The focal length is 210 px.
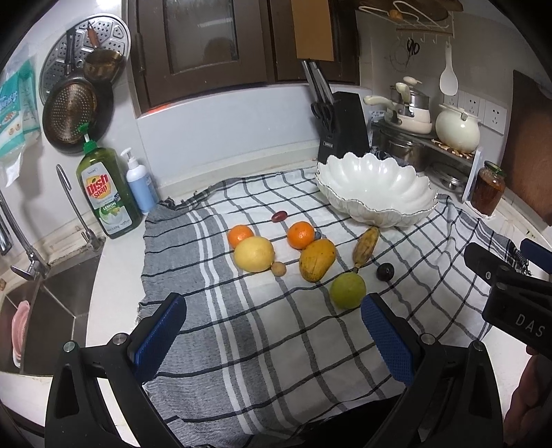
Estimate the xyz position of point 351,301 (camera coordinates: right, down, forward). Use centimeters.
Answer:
(10.1, 8.8, 25.4)

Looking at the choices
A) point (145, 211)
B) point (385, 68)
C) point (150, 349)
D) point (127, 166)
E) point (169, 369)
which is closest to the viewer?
point (150, 349)

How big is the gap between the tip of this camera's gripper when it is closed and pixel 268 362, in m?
0.15

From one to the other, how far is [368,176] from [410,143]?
8.81 inches

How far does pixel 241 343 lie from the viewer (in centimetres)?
24.5

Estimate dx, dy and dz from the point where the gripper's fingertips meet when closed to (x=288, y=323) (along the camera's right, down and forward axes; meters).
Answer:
(0.020, 0.083, 0.132)

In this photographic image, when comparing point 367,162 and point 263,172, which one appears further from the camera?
point 263,172

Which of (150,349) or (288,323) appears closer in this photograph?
(150,349)

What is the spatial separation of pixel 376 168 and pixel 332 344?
18.44 inches

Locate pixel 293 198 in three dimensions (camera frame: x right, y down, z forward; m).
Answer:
(0.047, -0.084, 0.494)

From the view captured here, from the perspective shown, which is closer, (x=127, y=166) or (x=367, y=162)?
(x=127, y=166)

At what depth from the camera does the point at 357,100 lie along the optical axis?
486 mm

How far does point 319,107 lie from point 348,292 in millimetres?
500

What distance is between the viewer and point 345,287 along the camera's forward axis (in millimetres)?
257

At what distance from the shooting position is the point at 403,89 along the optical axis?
36.6 cm

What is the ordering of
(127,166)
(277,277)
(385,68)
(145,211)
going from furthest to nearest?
(385,68) → (145,211) → (127,166) → (277,277)

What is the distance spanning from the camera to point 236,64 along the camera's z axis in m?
0.44

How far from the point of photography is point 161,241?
1.341 feet

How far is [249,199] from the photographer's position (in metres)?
0.50

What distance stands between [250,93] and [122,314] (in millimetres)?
593

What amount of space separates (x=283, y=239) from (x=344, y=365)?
24.0 centimetres

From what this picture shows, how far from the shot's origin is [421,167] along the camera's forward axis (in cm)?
57.4

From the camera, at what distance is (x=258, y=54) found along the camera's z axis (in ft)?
1.41

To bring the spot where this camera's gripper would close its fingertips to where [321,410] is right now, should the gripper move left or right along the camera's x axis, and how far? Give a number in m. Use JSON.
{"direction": "right", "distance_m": 0.054}

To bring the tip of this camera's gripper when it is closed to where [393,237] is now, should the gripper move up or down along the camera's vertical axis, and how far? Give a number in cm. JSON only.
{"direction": "up", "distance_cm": 2.7}

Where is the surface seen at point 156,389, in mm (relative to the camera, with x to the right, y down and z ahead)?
(-149, 198, 184)

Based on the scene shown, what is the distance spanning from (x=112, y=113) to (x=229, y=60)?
0.34 m
